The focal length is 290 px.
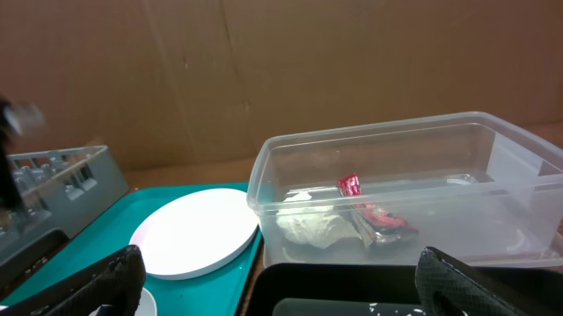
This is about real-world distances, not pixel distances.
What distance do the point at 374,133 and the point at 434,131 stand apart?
0.084 metres

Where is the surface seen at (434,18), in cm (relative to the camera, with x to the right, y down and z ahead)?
(27.4, -24.5, 50.0)

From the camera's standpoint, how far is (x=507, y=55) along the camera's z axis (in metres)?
0.514

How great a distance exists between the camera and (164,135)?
0.657 meters

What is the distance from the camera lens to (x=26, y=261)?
41.4cm

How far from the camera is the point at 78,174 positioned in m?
0.501

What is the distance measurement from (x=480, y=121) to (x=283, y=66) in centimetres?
34.5

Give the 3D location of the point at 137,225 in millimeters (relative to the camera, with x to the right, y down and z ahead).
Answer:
(-234, 113, 469)

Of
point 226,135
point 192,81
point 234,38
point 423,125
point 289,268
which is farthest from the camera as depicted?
point 226,135

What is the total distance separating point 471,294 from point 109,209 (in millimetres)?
560

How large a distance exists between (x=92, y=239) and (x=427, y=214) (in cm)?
48.1

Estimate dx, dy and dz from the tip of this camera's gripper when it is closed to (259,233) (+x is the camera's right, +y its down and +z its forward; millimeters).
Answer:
(-25, 69, 288)

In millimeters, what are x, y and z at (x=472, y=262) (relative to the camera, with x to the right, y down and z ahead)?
(197, 108, 287)

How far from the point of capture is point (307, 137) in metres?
0.431

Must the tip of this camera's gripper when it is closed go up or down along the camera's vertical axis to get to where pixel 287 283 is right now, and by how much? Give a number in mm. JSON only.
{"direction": "down", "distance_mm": 94}

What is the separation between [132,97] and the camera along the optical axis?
0.623 meters

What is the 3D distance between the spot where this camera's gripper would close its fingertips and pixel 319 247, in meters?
0.228

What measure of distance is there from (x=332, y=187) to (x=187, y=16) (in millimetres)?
416

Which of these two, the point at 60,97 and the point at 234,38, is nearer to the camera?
the point at 234,38

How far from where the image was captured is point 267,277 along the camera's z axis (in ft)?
0.926

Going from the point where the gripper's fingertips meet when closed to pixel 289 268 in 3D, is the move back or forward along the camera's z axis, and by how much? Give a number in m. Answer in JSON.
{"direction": "forward", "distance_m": 0.189}

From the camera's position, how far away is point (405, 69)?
21.34 inches

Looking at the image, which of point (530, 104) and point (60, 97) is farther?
point (60, 97)

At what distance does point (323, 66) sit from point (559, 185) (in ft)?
1.320

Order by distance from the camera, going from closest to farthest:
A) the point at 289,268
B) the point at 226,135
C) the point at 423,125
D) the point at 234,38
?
the point at 289,268
the point at 423,125
the point at 234,38
the point at 226,135

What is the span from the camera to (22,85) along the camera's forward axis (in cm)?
64.3
